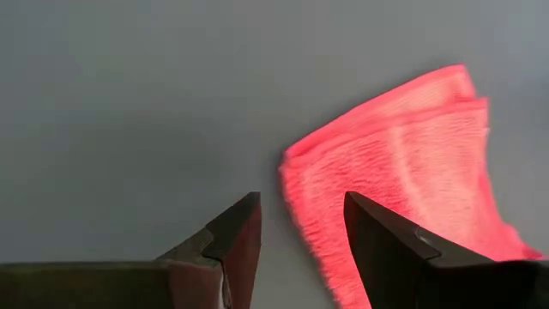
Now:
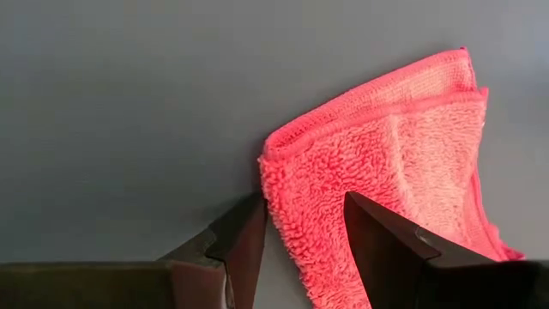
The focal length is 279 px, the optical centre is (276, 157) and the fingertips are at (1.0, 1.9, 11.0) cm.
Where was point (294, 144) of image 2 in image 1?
[309, 154]
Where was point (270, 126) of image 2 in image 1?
[286, 142]
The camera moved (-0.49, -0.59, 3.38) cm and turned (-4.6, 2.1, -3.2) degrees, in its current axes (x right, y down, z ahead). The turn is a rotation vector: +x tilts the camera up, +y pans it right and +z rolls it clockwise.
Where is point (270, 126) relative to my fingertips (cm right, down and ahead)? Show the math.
Same point in image 1: (286, 142)
Lens distortion: small
With the camera's turn undone = (286, 142) rotated by (4.6, -2.1, 3.2) degrees = (277, 120)
Disparity in x = 277 − 270 = 7 px, too small to triangulate
Depth ≈ 10.1 cm
Right of the camera = (x − centre x) × depth / focal length = (270 − 276) × 10.1 / 279 = -0.2 cm
Down from the camera = (y − centre y) × depth / focal length = (126 − 157) × 10.1 / 279 = -1.1 cm
From the fingertips = (right, down, depth) − fingertips = (-0.2, -1.1, 10.1) − (1.0, 1.9, 11.0) = (-1.2, -3.0, -0.9) cm
Between the fingers? no
